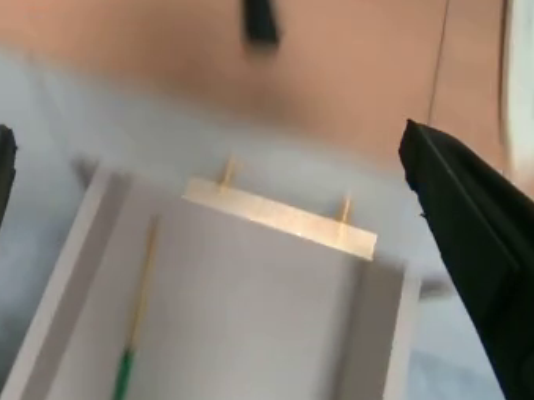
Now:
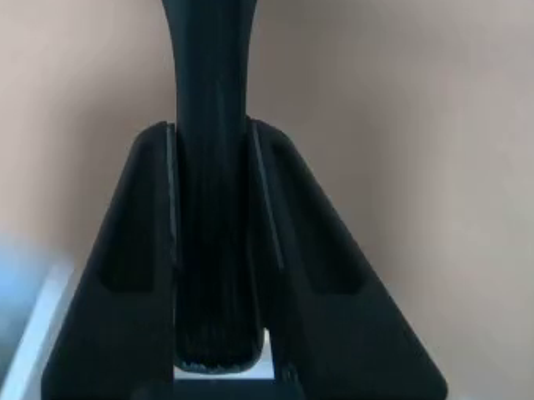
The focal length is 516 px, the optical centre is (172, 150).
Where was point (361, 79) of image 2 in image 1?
[330, 15]
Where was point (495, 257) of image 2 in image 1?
[411, 111]
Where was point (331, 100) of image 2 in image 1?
[313, 25]
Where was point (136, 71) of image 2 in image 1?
[192, 5]
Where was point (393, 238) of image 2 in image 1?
[352, 100]
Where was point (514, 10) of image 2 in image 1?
out of view
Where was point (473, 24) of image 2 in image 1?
out of view
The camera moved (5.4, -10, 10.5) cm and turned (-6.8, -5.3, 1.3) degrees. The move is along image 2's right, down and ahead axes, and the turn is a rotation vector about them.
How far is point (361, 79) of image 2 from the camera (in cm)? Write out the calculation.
Same point in image 1: (330, 15)
Lens distortion: small
Without the rotation = (330, 15) rotated by (6.8, 5.3, -1.3) degrees = (388, -63)
Shift in y = -63 - 79 = -142 px
Pixels from centre = -63 - 150 = -213 px
Depth = (focal length * move down - pixels from centre * move ahead) / shift = (516 * (-10) - (-213) * 10.5) / (-142) = (-5160 - (-2236.5)) / (-142) = -2923.5 / (-142) = 20.6 cm
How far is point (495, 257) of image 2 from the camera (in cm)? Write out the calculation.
Same point in image 1: (411, 111)
Lens distortion: small
Without the rotation = (411, 111) rotated by (6.8, 5.3, -1.3) degrees = (475, 39)
Shift in y = 39 - 257 = -218 px
Pixels from centre = 39 - 150 = -111 px
Depth = (focal length * move down - pixels from centre * move ahead) / shift = (516 * (-10) - (-111) * 10.5) / (-218) = (-5160 - (-1165.5)) / (-218) = -3994.5 / (-218) = 18.3 cm
